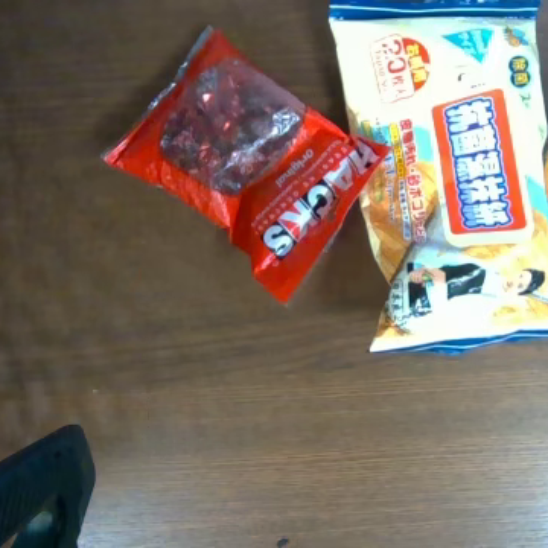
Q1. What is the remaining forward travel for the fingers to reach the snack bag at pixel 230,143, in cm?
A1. 23.3 cm

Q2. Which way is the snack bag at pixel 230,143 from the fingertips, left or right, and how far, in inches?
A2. left 2.5 in

